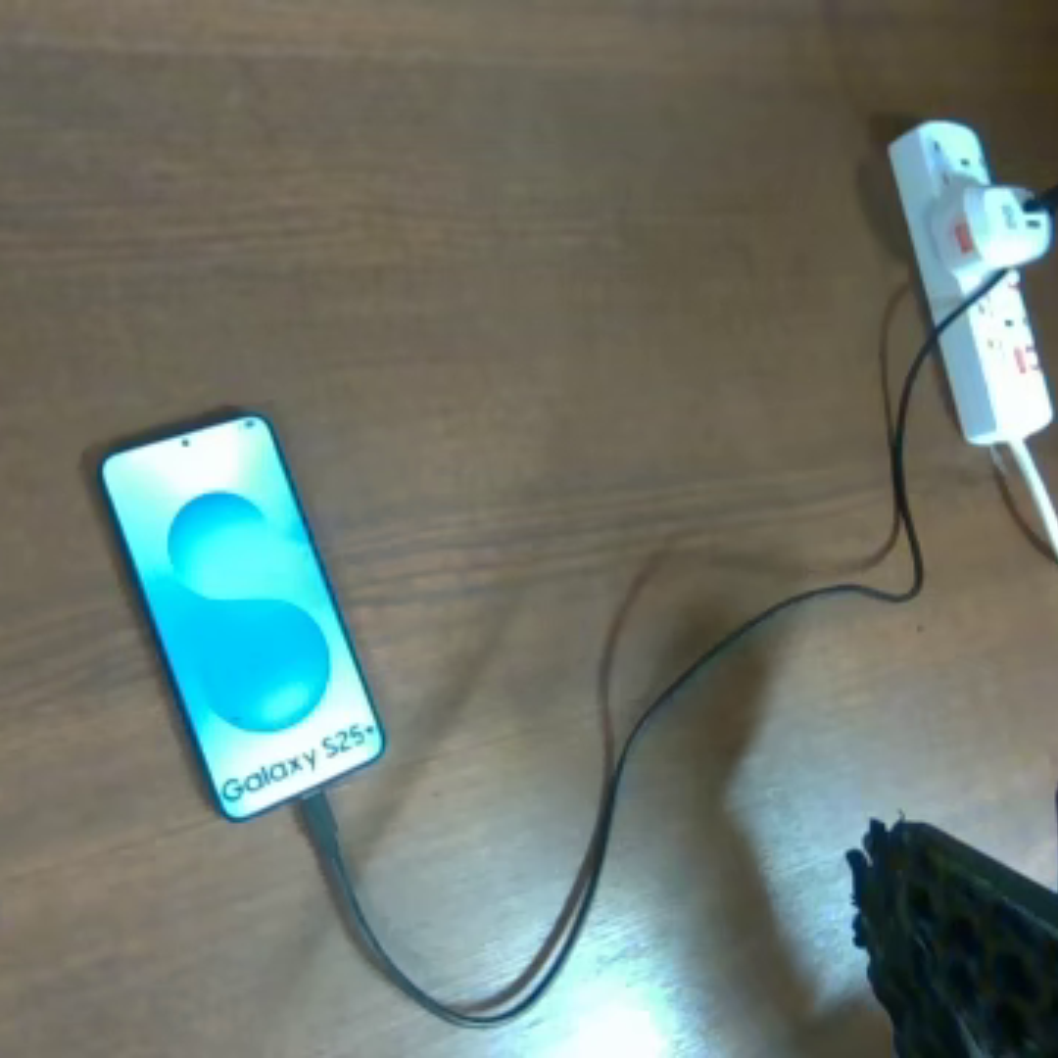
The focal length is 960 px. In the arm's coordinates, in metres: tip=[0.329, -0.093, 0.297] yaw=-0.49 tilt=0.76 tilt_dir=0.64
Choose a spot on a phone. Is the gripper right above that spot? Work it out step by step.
Phone: at (198, 486)
Going straight down, the gripper lands at: (134, 771)
Error right in the image ≈ 0.016 m
Error up in the image ≈ 0.116 m
Image right, in the arm's axes = (cos(yaw), sin(yaw)) = (cos(-0.49), sin(-0.49)) = (0.882, -0.471)
Image up, in the arm's axes = (-sin(yaw), cos(yaw)) = (0.471, 0.882)
Move = error right × image right + error up × image up = 0.016 × (0.882, -0.471) + 0.116 × (0.471, 0.882) = (0.069, 0.095) m
New position = tip + move = (0.329, -0.093) + (0.069, 0.095) = (0.398, 0.002) m
Distance to move = √(0.069² + 0.095²) = 0.117 m
Lined up (within 0.02 m)? 0.117 ≥ 0.02, so no
